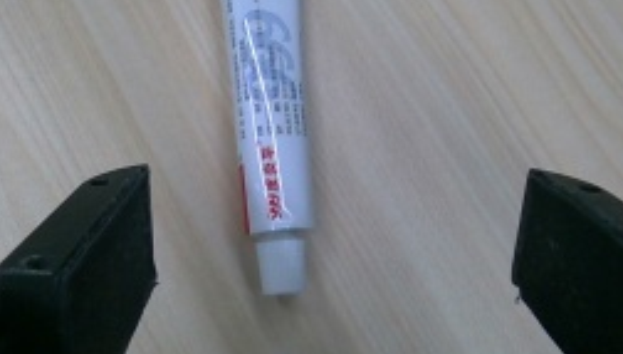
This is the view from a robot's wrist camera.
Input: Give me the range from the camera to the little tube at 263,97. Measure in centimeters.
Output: About 16.5 centimeters from the camera.
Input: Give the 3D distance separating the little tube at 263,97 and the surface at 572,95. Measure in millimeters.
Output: My estimate is 120 millimeters.
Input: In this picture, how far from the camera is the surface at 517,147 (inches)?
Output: The camera is 7.8 inches from the surface at 517,147.
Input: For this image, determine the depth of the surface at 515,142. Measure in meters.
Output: Estimated at 0.199 meters.
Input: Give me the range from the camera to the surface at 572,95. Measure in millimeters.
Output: The depth is 206 millimeters.
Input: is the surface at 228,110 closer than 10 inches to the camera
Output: Yes.
